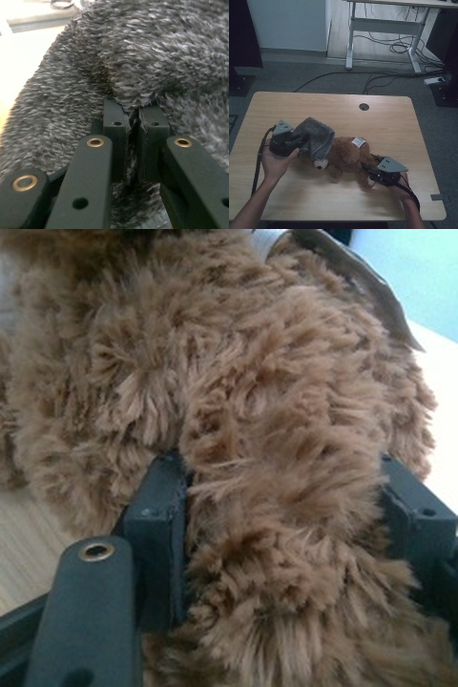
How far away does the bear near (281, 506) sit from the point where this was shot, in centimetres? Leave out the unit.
8.0
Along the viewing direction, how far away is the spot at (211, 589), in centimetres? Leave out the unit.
7.7
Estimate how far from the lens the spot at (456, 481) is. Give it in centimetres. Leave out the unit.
24.2
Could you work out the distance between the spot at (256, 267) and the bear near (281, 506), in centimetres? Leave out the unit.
5.5
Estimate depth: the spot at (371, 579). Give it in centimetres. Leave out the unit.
7.6
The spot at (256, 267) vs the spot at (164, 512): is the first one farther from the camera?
Yes.
